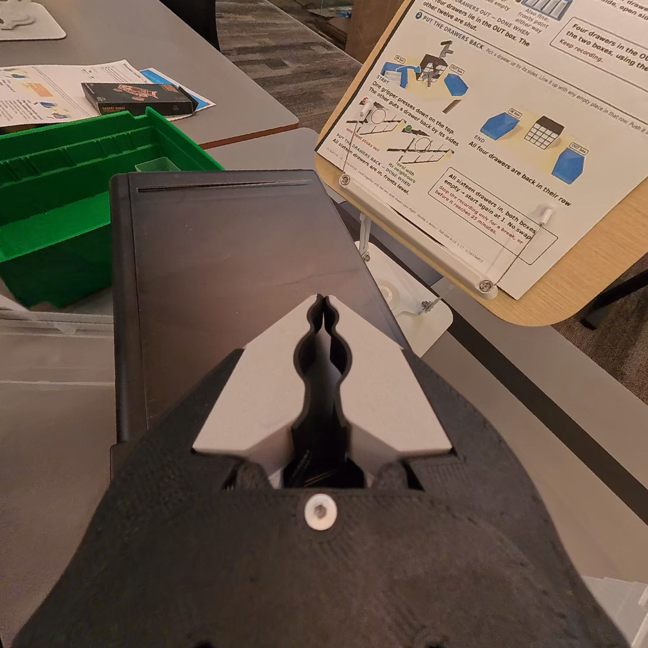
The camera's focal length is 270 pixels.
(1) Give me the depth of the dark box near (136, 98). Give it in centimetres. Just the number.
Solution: 55.4
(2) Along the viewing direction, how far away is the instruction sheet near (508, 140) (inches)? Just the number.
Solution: 10.5
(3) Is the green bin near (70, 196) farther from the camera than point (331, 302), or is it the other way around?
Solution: green bin near (70, 196)
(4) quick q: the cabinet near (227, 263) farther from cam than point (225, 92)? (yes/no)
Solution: no
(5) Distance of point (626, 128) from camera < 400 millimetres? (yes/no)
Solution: yes
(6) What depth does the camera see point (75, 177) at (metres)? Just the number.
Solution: 0.425
